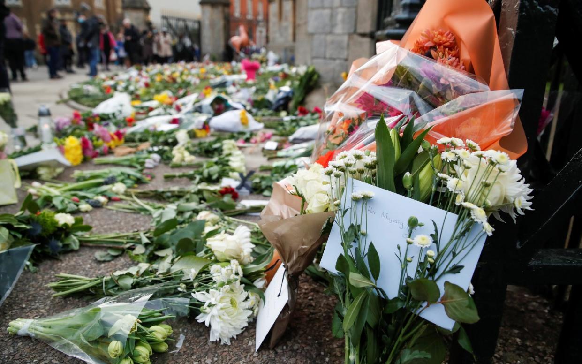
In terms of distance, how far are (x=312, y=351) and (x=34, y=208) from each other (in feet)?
5.65

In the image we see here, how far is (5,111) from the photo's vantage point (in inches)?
171

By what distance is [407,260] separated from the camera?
111 cm

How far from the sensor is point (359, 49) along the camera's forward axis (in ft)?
20.8

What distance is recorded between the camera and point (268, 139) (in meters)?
5.29

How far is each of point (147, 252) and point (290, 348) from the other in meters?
1.01

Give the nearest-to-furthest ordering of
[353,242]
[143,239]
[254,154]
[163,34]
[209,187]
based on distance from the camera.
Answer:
[353,242], [143,239], [209,187], [254,154], [163,34]

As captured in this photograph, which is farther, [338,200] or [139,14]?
[139,14]

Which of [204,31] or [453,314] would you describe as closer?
[453,314]

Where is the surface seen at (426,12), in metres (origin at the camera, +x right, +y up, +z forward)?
(0.49, 0.61, 1.54)

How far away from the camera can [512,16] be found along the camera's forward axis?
4.06 ft

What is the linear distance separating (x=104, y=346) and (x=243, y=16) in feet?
115

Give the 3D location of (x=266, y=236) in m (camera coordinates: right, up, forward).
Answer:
(-0.08, -0.18, 1.39)

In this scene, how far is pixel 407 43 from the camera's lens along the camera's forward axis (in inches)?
64.0

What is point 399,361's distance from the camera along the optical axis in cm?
116

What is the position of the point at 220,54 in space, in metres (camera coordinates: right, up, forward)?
(-3.52, 6.37, 21.45)

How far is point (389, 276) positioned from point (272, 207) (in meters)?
0.63

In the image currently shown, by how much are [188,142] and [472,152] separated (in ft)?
12.7

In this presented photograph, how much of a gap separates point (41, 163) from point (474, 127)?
355 centimetres

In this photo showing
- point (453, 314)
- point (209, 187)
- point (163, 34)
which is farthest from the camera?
point (163, 34)

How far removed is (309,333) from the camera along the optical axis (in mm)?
1695

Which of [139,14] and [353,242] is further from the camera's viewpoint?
[139,14]

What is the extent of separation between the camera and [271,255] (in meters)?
1.90
